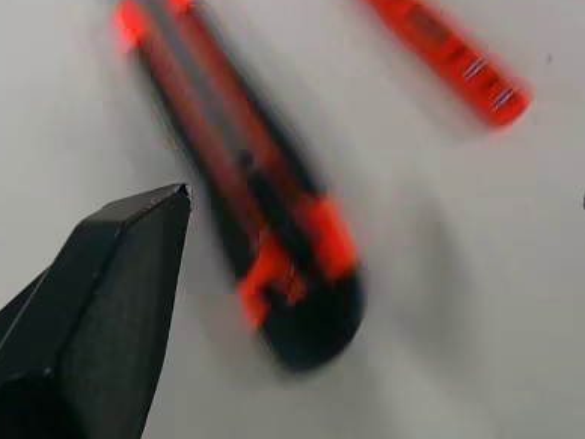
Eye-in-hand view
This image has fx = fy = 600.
Work out how far the surface at (x=284, y=275) is from the camera's viewpoint. [centimetres] Roughly is fine.
About 17 cm
The surface at (x=136, y=368) nearer to the lens than the surface at (x=367, y=335)? Reply YES or NO.
YES
Does the surface at (x=361, y=12) sit beyond the 31 cm mark from the camera? Reply YES or NO.
NO
Tell me the distance between the camera and the surface at (x=303, y=118). [centimetres] Roughly is fine.
About 19 cm
Based on this photo, what's the distance between the surface at (x=442, y=370) and the surface at (x=367, y=335), in centimetres? Roughly is fine.
About 2 cm
